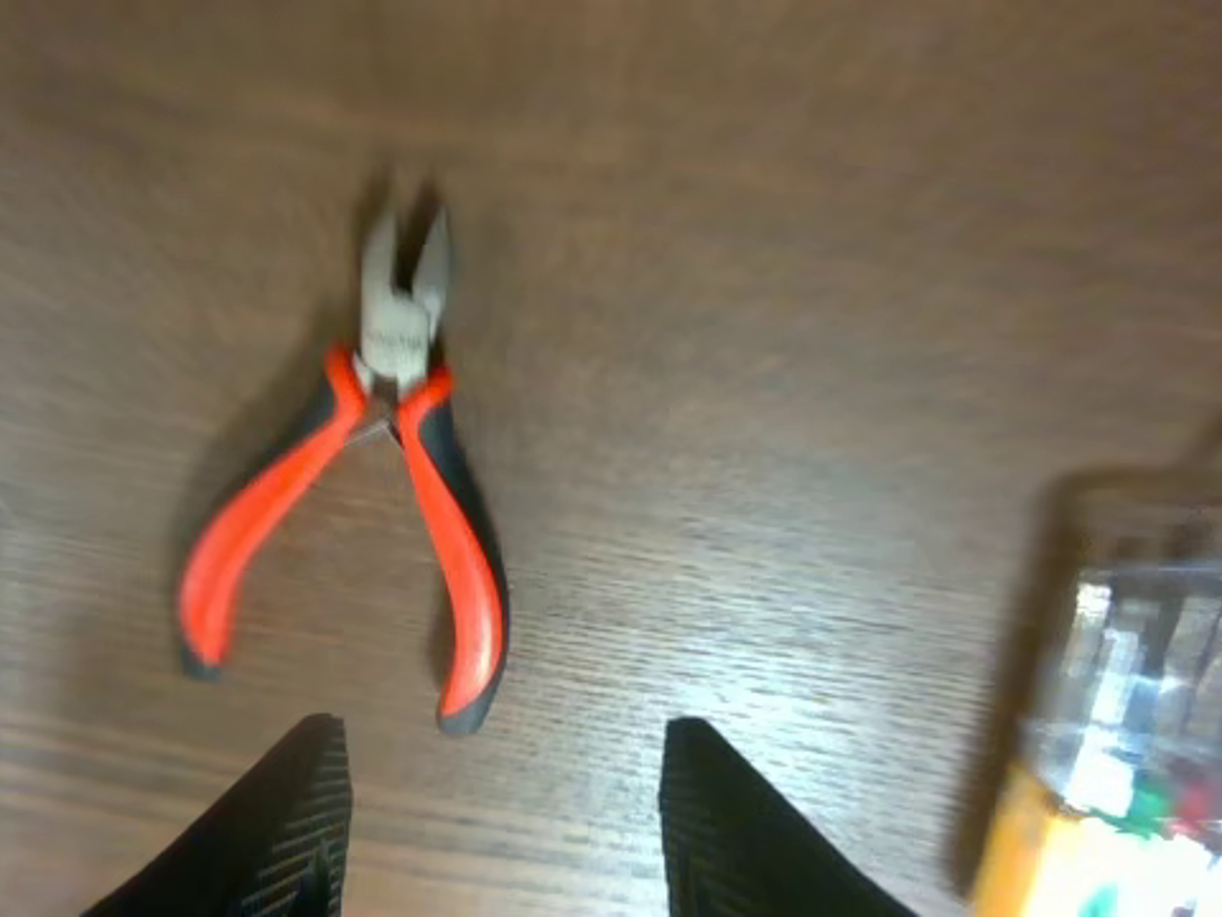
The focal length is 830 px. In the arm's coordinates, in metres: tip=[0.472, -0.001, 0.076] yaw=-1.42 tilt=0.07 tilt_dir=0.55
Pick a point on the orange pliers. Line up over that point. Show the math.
Orange pliers: pixel (400, 314)
Where the gripper would land: (511, 479)
Gap right in the image ≈ -0.021 m
Gap up in the image ≈ 0.036 m
Image right, in the arm's axes = (cos(yaw), sin(yaw)) = (cos(-1.42), sin(-1.42)) = (0.150, -0.989)
Image up, in the arm's axes = (-sin(yaw), cos(yaw)) = (0.989, 0.150)
Move = gap right × image right + gap up × image up = -0.021 × (0.150, -0.989) + 0.036 × (0.989, 0.150) = (0.032, 0.026) m
Target = tip + move = (0.472, -0.001) + (0.032, 0.026) = (0.504, 0.025) m
Distance to move = √(0.032² + 0.026²) = 0.041 m
Lined up to begin with (within 0.02 m)? 0.041 ≥ 0.02, so no
